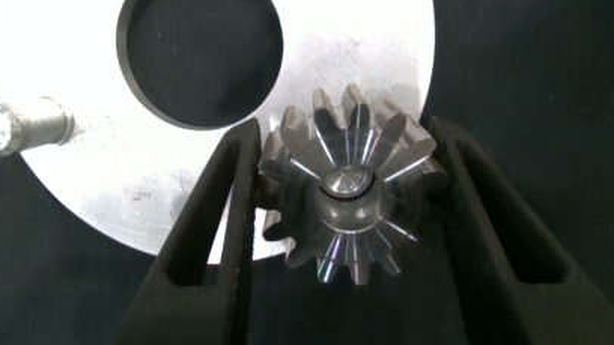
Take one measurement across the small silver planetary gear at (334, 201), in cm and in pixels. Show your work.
Real size ≈ 4.2 cm
Opposite edges: (305, 261), (387, 98)
Size in the image = √((387 - 305)² + (261 - 98)²) = 182 px
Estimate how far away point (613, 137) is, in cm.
14.5
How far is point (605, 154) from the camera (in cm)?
14.7
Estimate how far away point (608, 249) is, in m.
0.152
